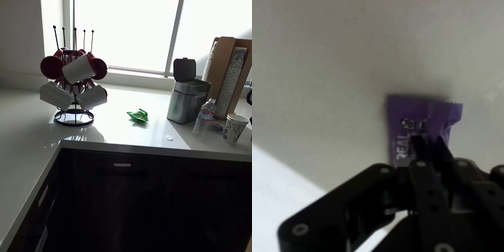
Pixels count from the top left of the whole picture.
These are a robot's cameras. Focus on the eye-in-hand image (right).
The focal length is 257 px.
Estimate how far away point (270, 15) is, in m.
0.145
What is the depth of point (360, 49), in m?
0.156
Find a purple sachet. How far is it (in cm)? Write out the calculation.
Location: (410, 108)
Edge pixels: (387, 131), (451, 126)
Size in the image = √((451 − 387)² + (131 − 126)²) = 64 px
Physical size ≈ 4.2 cm
Distance = focal length × physical size ÷ size in the image = 257 × 4.2 ÷ 64 = 16.9 cm
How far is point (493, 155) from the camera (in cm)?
19.3
